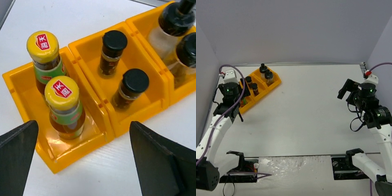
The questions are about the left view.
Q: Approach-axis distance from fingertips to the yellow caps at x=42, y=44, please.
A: ~8.3 cm
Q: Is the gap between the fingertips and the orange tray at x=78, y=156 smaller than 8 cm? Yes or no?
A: No
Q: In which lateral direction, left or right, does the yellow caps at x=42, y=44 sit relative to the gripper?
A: Left
